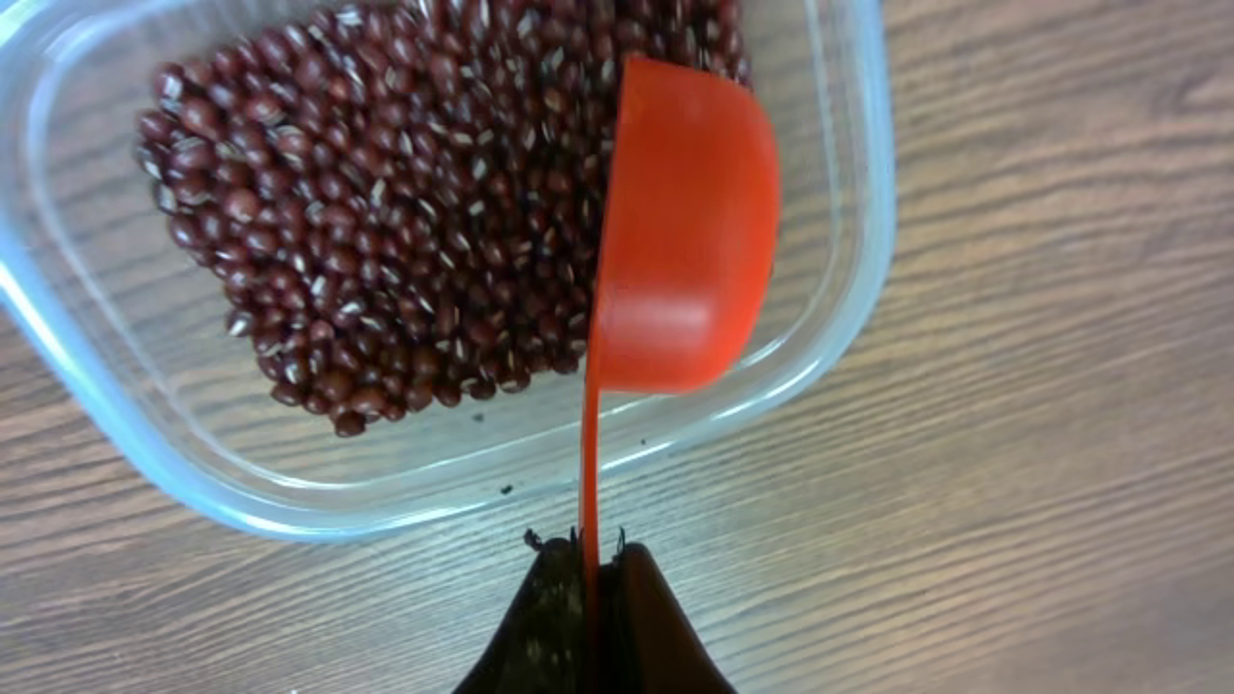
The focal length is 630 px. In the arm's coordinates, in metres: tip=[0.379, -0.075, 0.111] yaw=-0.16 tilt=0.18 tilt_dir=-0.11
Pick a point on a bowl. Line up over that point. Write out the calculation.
Bowl: pixel (118, 309)
Spot straight below the gripper: (563, 369)
Offset right in the picture ≈ -0.125 m
Offset up in the picture ≈ 0.006 m
Picture right, in the arm's axes = (cos(yaw), sin(yaw)) = (cos(-0.16), sin(-0.16)) = (0.987, -0.159)
Picture up, in the arm's axes = (-sin(yaw), cos(yaw)) = (0.159, 0.987)
Move = offset right × picture right + offset up × picture up = -0.125 × (0.987, -0.159) + 0.006 × (0.159, 0.987) = (-0.122, 0.026) m
Target = tip + move = (0.379, -0.075) + (-0.122, 0.026) = (0.257, -0.049) m
Length of the move = √((-0.122)² + 0.026²) = 0.125 m
Lined up already (within 0.02 m)? 0.125 ≥ 0.02, so no
